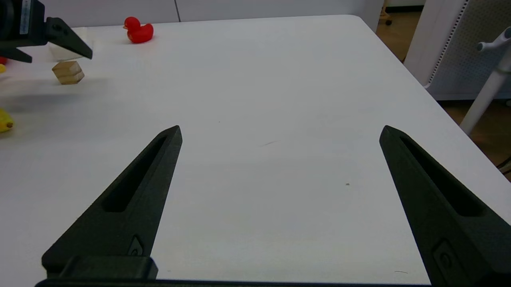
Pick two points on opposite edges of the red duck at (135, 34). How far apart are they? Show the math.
Real span ≈ 4.6 cm
Edge pixels: (132, 43), (140, 24)
Span in the image = √((140 - 132)² + (43 - 24)²) = 21 px
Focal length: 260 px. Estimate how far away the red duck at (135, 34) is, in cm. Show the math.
Distance from the camera = focal length · real span / span in the image = 260 · 4.6 / 21 = 57.0 cm
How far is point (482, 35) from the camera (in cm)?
118.7
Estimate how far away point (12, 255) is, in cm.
23.6
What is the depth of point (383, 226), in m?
0.249
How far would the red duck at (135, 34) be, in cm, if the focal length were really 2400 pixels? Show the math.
Distance from the camera = focal length · real span / span in the image = 2400 · 4.6 / 21 = 525.7 cm
